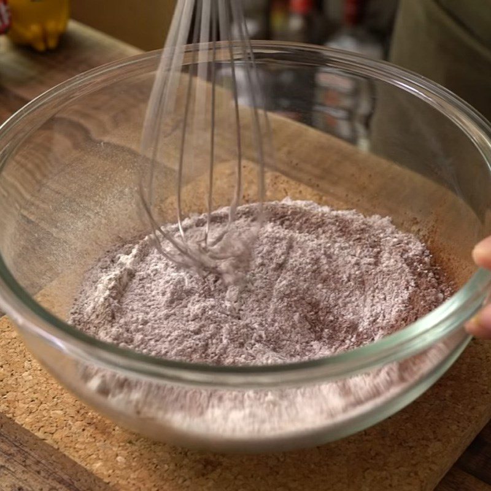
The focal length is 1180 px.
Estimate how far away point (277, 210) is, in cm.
64.6
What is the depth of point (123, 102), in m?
0.65
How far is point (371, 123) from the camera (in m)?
0.67
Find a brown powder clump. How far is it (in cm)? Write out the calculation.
Pixel: (276, 294)
Endpoints: (73, 312), (439, 269)
Size in pixels = sqrt((439 - 73)^2 + (312 - 269)^2) = 369 px
Real size: about 18.0 cm
Distance = focal length * real size / size in pixels = 1180 * 18.0 / 369 = 57.6 cm
